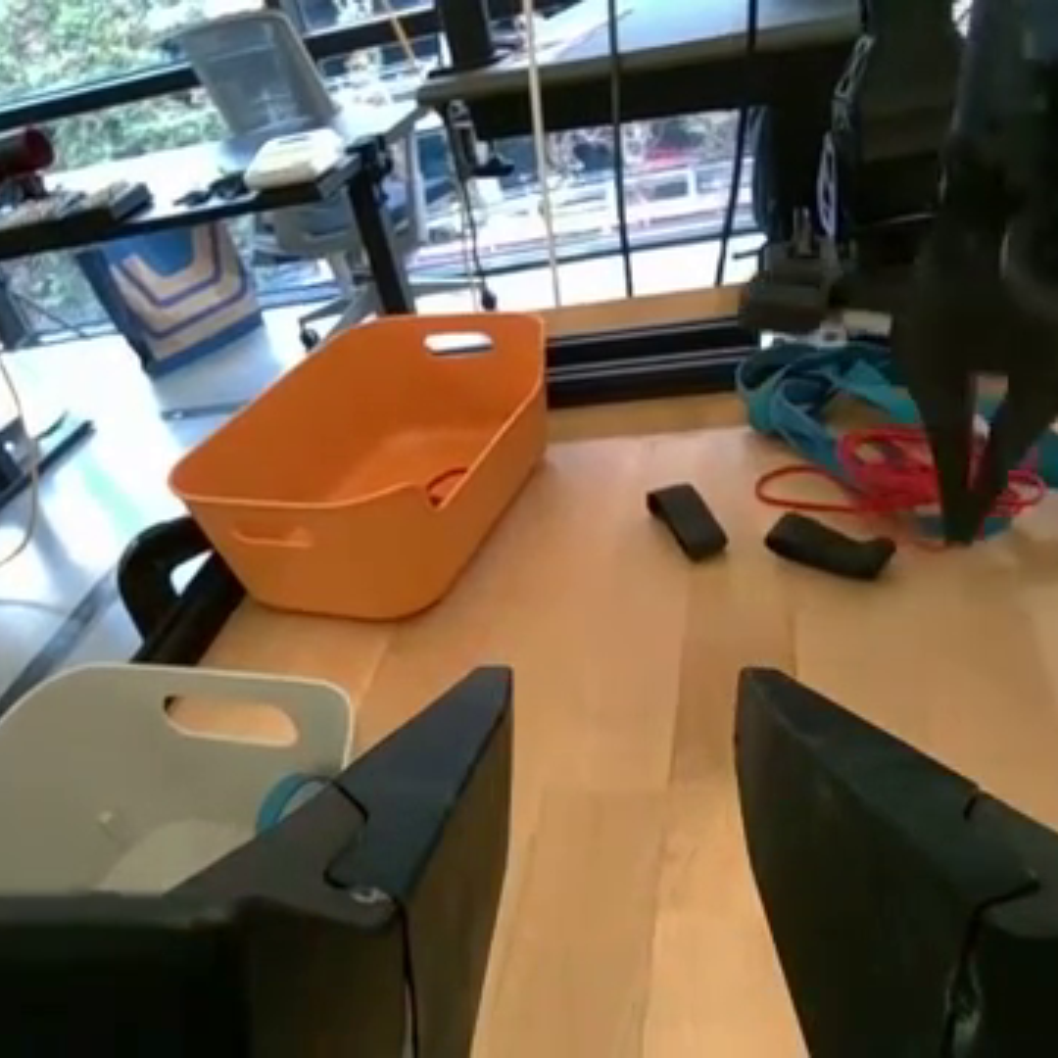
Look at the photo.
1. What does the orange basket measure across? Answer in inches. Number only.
8.4
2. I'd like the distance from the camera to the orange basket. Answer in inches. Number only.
23.4
